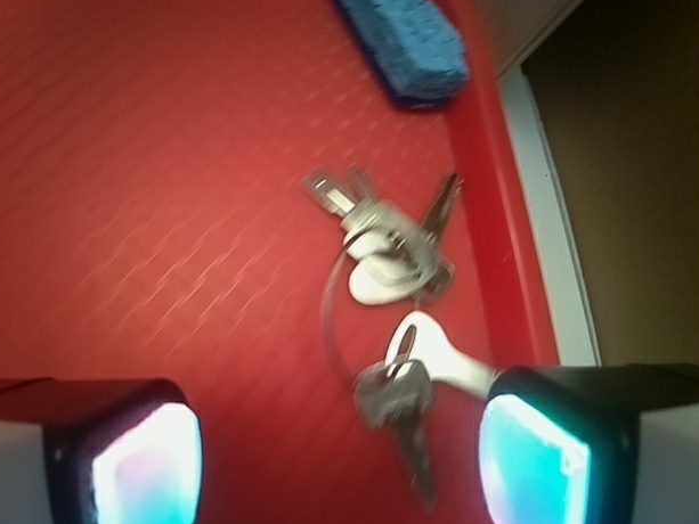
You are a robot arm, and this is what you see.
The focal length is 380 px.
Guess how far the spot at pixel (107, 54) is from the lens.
12.0cm.
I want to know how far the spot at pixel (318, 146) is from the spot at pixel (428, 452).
11.5cm.
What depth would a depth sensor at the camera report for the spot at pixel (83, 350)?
9.9cm.
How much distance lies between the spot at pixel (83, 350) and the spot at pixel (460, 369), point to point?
12.0cm.
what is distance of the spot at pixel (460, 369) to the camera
13.3cm.
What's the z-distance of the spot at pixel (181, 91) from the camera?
12.6cm.
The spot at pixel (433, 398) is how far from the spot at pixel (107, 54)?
16.4cm.
